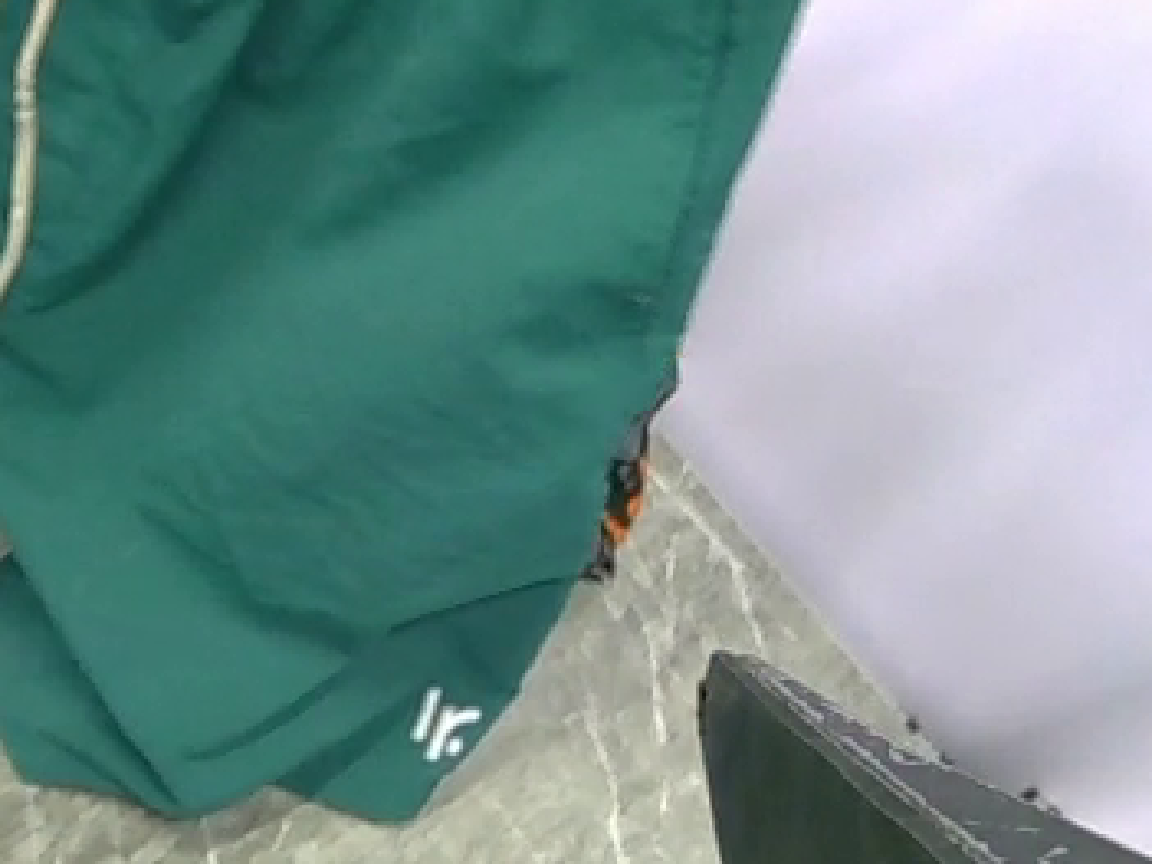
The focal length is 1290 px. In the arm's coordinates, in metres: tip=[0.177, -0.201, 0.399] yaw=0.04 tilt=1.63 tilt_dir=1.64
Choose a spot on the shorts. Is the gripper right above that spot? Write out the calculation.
Shorts: pixel (418, 37)
Spot straight below the gripper: below the picture
Error right in the picture: about 0.034 m
Error up in the picture: about 0.285 m
Picture right, in the arm's axes = (cos(yaw), sin(yaw)) = (cos(0.04), sin(0.04)) = (0.999, 0.040)
Picture up, in the arm's axes = (-sin(yaw), cos(yaw)) = (-0.040, 0.999)
Move = error right * picture right + error up * picture up = 0.034 * (0.999, 0.040) + 0.285 * (-0.040, 0.999) = (0.023, 0.286) m
Goal = tip + move = (0.177, -0.201) + (0.023, 0.286) = (0.200, 0.085) m
Distance to move = sqrt(0.023^2 + 0.286^2) = 0.287 m
Lined up (within 0.02 m)? 0.287 >= 0.02, so no
